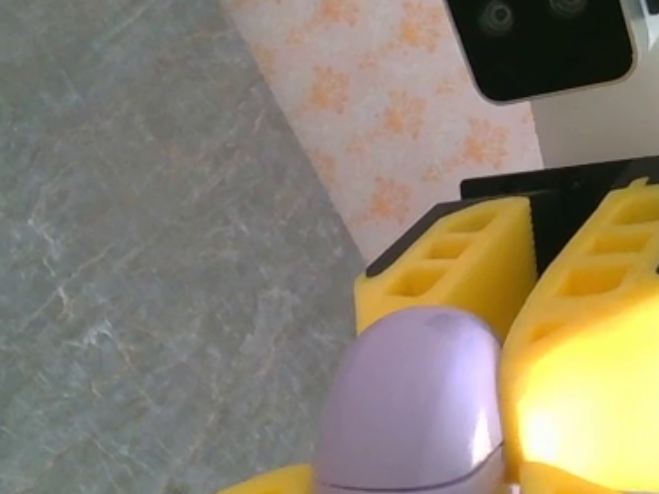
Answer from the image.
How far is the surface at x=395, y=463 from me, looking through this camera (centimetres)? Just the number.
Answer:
7.5
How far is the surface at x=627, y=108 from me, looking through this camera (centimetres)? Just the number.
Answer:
16.4
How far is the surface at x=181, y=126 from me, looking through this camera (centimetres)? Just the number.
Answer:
58.4
